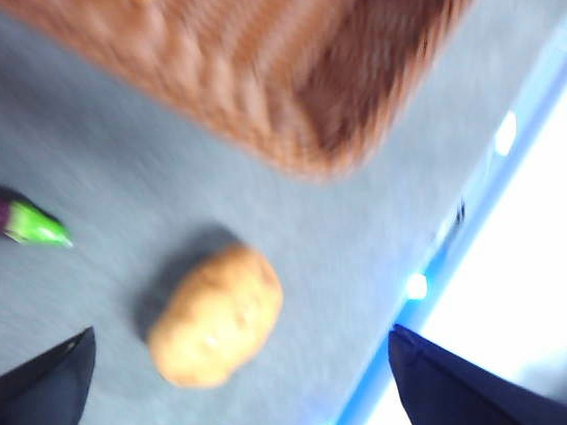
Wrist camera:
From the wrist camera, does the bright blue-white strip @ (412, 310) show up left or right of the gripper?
right
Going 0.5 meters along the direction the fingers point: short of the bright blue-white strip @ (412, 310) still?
No
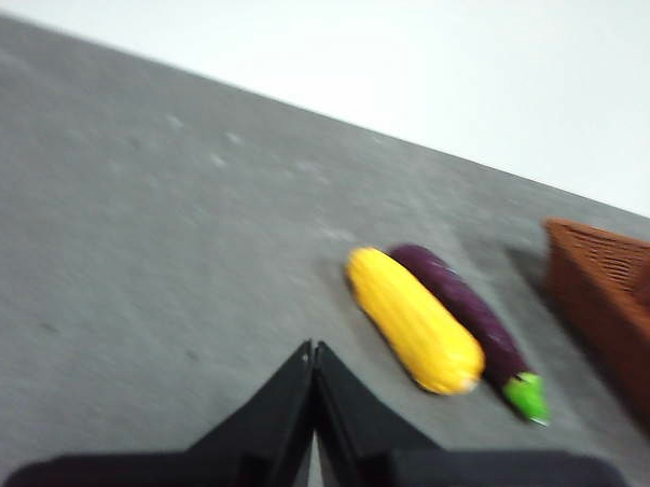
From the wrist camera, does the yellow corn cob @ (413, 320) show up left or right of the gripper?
right
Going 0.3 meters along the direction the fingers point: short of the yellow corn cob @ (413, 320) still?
No
